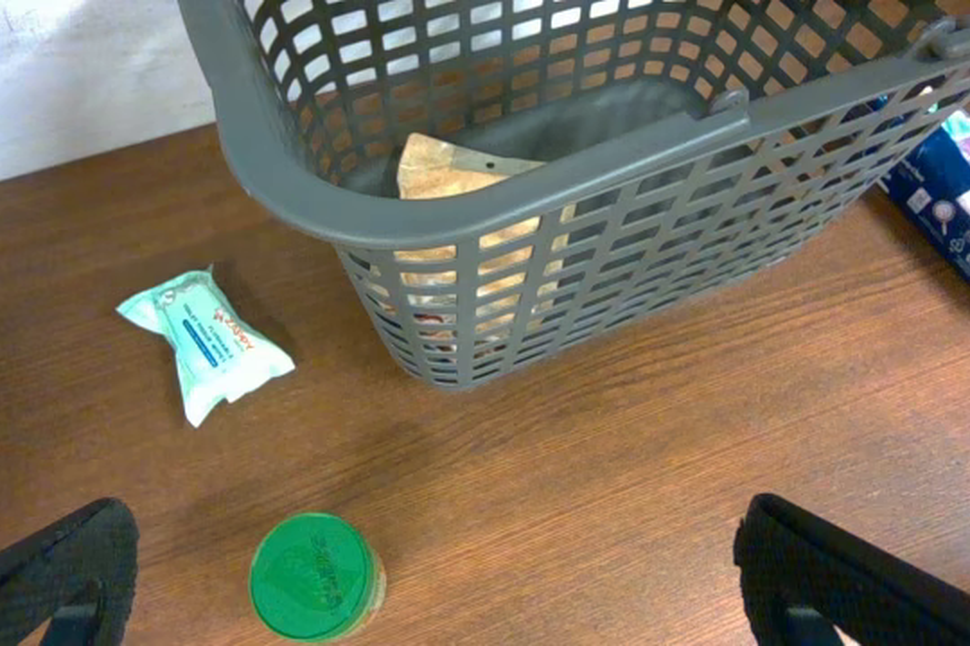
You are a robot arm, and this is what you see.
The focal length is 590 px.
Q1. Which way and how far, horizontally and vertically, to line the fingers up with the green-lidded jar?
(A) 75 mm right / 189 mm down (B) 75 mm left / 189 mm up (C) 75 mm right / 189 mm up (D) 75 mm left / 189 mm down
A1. D

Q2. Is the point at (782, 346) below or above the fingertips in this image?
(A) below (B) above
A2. B

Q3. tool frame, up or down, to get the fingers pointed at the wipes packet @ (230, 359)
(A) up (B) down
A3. B

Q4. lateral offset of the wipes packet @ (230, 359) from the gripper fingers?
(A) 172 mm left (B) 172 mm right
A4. A

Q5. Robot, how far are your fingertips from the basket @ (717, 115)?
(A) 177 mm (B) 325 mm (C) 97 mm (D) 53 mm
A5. A

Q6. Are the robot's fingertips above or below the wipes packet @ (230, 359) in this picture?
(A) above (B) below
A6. B

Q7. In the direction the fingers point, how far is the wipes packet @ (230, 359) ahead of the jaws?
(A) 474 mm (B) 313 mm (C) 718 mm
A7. B

